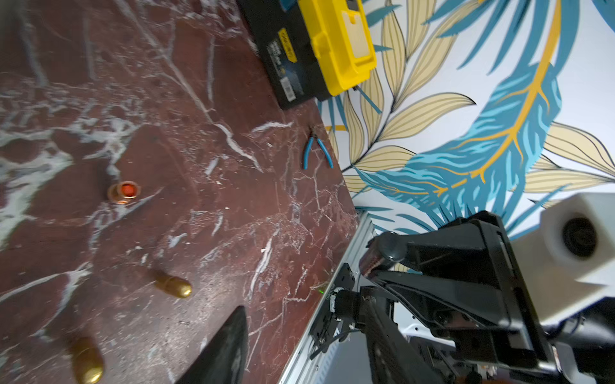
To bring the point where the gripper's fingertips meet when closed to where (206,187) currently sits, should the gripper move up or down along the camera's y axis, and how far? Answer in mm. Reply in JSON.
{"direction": "up", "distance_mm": 56}

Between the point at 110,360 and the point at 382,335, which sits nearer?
the point at 382,335

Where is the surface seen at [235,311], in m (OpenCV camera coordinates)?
(-0.029, 0.046, 0.087)

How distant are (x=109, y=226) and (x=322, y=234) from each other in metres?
0.407

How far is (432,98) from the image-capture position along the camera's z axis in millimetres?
500

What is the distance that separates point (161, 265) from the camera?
274 millimetres

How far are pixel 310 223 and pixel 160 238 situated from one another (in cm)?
30.7

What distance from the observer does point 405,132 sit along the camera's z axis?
566mm

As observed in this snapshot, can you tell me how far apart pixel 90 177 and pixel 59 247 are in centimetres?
7.0

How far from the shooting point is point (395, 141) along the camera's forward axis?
592mm

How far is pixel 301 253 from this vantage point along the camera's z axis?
47.7 centimetres

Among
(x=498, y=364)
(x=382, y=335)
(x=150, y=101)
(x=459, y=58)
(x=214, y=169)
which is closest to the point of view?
(x=382, y=335)

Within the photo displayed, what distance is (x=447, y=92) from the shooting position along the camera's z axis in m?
0.480

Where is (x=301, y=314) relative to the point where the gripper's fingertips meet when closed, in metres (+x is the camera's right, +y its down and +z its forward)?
(-0.011, 0.193, 0.360)

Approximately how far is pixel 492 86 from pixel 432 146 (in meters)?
0.157

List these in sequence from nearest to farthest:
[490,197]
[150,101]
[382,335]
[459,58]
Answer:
[382,335] → [150,101] → [459,58] → [490,197]

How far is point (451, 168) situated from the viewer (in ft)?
1.802

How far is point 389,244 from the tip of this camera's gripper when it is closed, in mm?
77

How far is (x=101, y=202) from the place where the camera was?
0.777ft

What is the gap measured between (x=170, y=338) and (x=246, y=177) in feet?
0.778

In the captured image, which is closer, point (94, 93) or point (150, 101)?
point (94, 93)

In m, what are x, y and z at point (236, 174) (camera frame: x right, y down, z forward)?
(-0.122, -0.027, 0.374)

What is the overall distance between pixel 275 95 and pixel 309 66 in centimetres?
11.0

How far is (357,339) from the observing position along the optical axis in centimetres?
56.4

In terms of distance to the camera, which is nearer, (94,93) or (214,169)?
(94,93)

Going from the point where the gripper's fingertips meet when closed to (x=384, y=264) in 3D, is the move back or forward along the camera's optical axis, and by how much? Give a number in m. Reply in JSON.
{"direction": "forward", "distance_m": 0.051}

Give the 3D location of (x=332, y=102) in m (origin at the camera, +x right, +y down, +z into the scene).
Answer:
(0.076, -0.244, 0.632)
